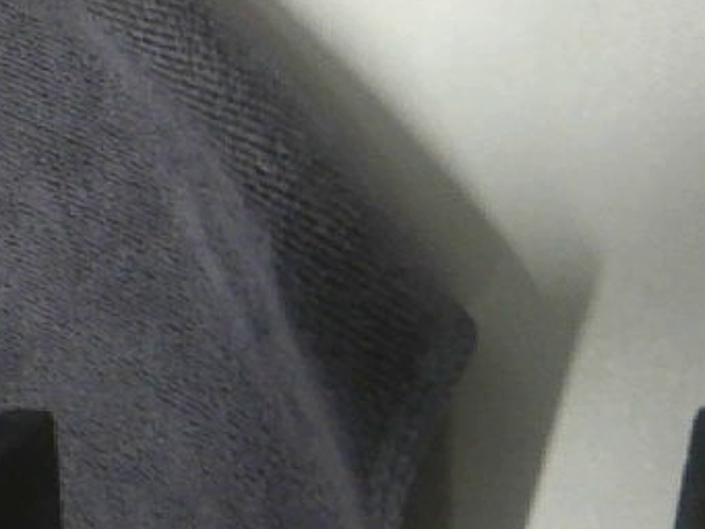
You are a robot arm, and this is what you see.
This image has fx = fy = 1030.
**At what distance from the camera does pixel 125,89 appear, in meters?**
The z-distance from the camera to pixel 125,89 is 0.173 meters.

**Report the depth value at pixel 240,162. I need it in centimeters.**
Along the camera's viewing axis, pixel 240,162 is 14.1 centimeters out.

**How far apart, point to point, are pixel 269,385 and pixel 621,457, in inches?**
From pixel 269,385 to pixel 621,457 it is 2.3 inches.

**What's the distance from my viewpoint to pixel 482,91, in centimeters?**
Looking through the camera, pixel 482,91 is about 13.4 centimeters away.

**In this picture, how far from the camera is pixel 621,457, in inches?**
Pixel 621,457 is at a depth of 5.3 inches.

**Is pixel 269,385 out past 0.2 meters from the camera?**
No

